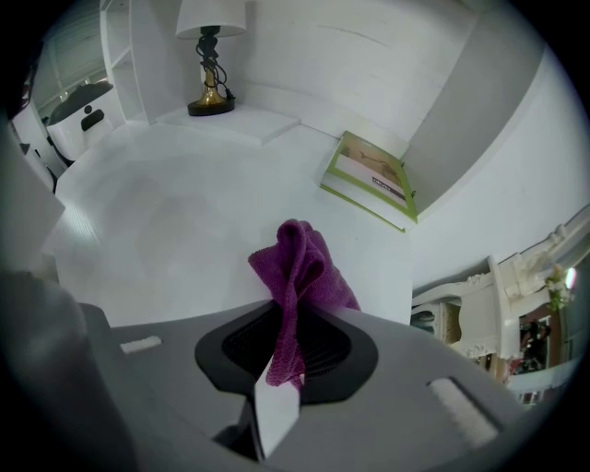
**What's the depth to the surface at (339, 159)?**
Around 199mm

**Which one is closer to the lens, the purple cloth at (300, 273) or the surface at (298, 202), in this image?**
The purple cloth at (300, 273)

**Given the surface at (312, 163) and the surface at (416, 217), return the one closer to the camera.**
The surface at (416, 217)

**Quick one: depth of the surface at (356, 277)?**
Around 140mm

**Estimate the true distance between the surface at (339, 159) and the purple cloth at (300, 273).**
Around 186mm

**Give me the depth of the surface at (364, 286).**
Around 137mm

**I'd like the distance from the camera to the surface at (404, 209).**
Around 176mm

